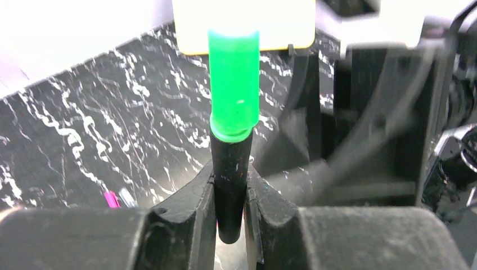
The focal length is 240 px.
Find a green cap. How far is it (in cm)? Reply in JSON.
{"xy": [234, 49], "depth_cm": 6.7}
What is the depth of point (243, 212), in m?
0.128
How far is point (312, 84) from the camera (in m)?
0.198
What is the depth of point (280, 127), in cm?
20.0
